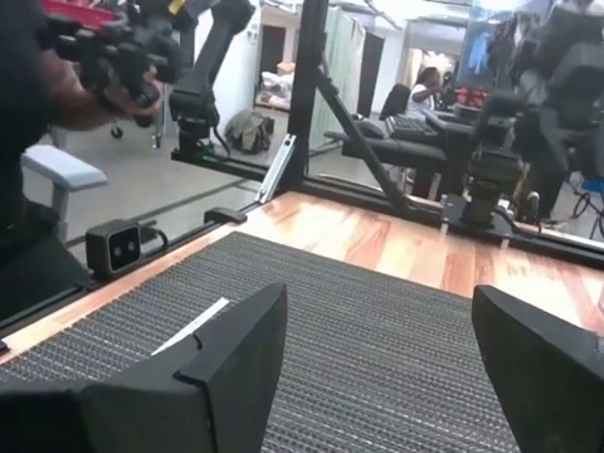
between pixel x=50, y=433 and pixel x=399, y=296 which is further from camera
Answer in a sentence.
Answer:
Between pixel x=50, y=433 and pixel x=399, y=296, the greater distance from the camera belongs to pixel x=399, y=296.
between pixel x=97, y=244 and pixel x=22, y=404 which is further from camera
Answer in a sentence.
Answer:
Between pixel x=97, y=244 and pixel x=22, y=404, the greater distance from the camera belongs to pixel x=97, y=244.
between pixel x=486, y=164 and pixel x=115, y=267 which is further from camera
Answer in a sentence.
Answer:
Between pixel x=486, y=164 and pixel x=115, y=267, the greater distance from the camera belongs to pixel x=486, y=164.
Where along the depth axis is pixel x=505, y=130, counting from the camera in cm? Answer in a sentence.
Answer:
The depth of pixel x=505, y=130 is 46.2 cm.
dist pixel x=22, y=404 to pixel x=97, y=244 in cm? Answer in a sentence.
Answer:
Pixel x=97, y=244 lies at a distance from pixel x=22, y=404 of about 42.2 cm.
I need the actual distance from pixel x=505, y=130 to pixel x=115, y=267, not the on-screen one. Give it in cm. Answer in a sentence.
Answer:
Pixel x=115, y=267 lies at a distance from pixel x=505, y=130 of about 45.8 cm.
